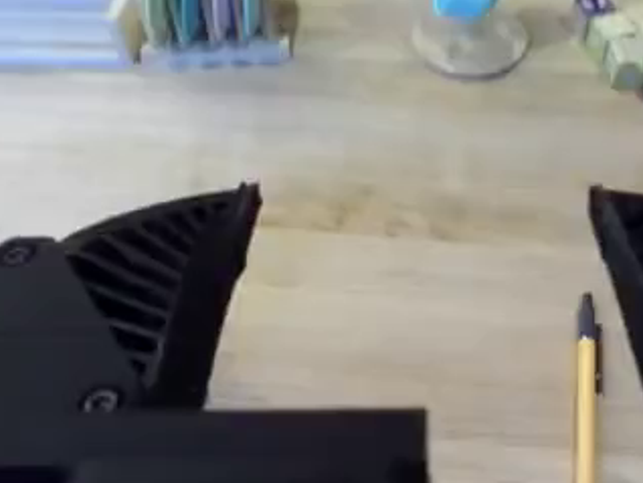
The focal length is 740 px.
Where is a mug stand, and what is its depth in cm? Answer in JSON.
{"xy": [470, 47], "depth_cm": 64.7}
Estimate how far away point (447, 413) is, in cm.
44.3
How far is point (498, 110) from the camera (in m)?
0.608
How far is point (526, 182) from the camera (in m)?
0.557
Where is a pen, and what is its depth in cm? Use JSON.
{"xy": [591, 330], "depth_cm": 46.7}
